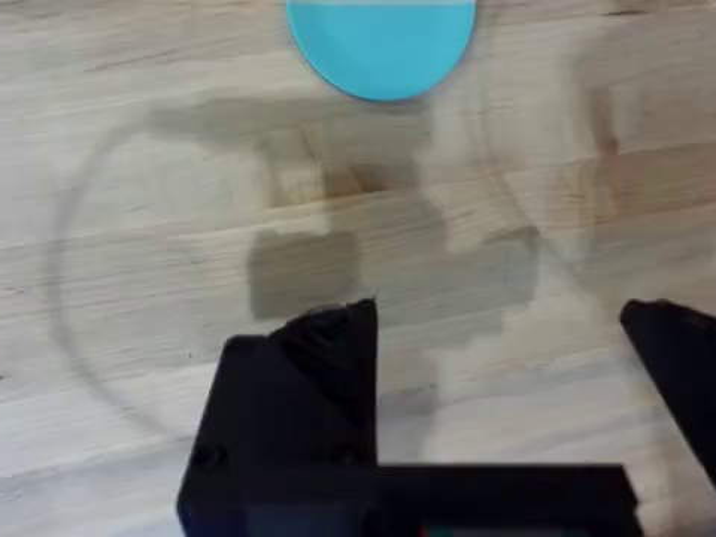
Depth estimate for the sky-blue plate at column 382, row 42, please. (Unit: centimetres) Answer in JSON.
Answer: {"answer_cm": 33}
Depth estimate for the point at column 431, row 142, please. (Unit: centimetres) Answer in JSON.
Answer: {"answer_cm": 35}
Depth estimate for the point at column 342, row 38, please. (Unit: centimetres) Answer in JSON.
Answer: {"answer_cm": 33}
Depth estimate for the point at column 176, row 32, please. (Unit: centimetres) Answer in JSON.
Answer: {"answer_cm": 32}
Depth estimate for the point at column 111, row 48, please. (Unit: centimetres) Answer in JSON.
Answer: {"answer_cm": 31}
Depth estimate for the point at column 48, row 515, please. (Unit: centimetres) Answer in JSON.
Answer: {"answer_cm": 35}
